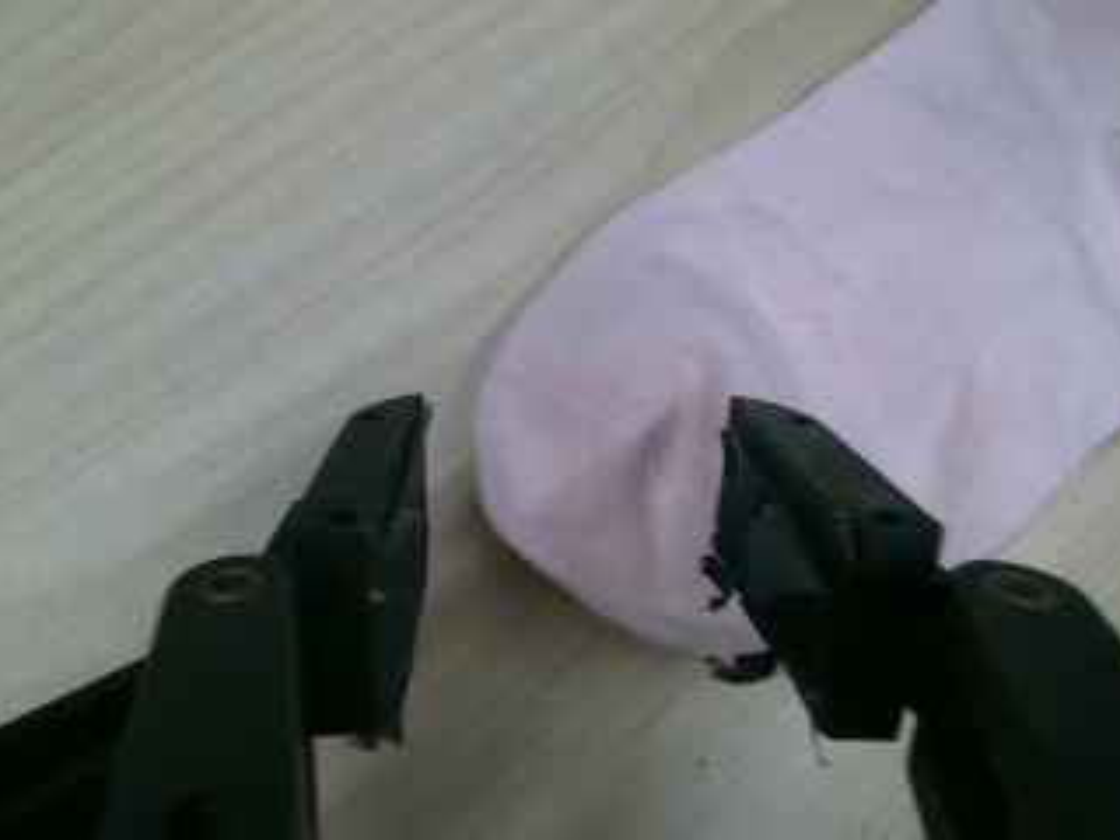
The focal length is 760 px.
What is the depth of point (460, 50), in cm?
14.2
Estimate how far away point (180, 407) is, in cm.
12.2
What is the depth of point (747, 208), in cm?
13.8
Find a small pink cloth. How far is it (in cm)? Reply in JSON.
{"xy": [946, 271], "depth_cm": 13.8}
